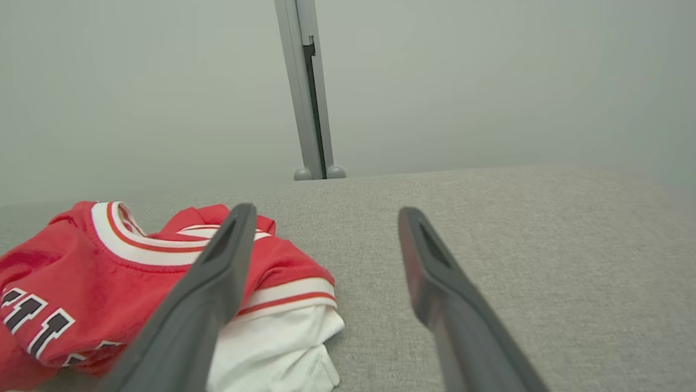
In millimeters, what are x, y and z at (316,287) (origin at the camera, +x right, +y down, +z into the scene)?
(-20, 57, 228)

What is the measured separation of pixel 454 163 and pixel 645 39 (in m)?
0.361

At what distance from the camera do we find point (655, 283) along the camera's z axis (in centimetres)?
26.2

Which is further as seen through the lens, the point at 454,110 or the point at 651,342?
the point at 454,110

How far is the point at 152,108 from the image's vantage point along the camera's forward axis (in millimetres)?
705

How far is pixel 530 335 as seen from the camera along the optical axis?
0.232m

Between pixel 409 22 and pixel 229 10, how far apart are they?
1.007 feet

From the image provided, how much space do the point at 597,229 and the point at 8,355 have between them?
0.424 meters

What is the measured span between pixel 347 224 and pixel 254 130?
440 mm

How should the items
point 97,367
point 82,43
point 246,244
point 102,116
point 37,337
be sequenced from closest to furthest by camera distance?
point 246,244 < point 37,337 < point 97,367 < point 82,43 < point 102,116

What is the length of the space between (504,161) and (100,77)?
805 mm

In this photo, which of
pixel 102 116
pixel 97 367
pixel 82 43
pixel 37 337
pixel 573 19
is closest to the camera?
pixel 37 337

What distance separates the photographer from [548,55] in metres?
0.619

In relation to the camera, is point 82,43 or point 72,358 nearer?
point 72,358

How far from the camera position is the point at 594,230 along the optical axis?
0.319 m

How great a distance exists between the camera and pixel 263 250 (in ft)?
0.780

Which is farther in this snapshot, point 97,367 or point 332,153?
point 332,153

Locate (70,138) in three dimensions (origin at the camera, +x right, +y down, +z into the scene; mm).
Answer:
(-599, -125, 746)

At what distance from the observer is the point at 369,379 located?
21.4cm

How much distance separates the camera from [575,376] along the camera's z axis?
0.208m

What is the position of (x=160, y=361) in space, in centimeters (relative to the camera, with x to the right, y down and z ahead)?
(-3.2, 2.8, 6.0)

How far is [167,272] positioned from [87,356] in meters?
0.061

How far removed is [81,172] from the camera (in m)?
0.786
